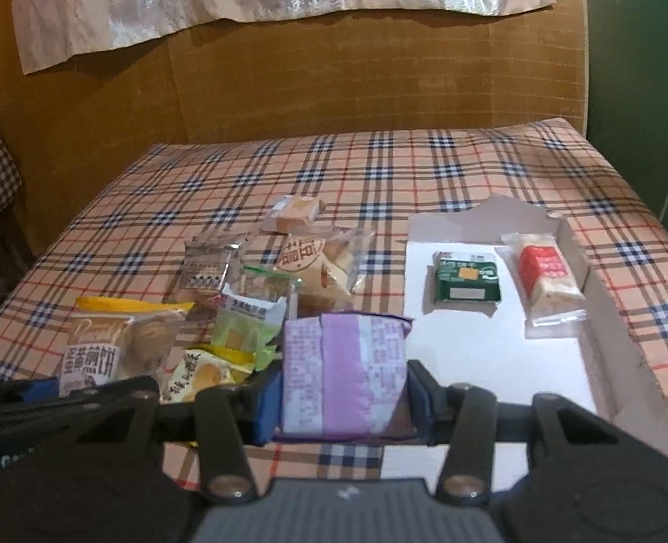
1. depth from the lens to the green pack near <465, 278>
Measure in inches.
12.8 inches
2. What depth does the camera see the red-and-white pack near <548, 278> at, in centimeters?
30.9 centimeters
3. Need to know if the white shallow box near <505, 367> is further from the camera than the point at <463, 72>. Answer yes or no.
no
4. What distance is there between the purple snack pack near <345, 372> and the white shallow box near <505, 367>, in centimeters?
20.4 centimeters
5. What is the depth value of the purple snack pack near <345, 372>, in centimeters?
12.7 centimeters
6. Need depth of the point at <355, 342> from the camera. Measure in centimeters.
13.5 centimeters
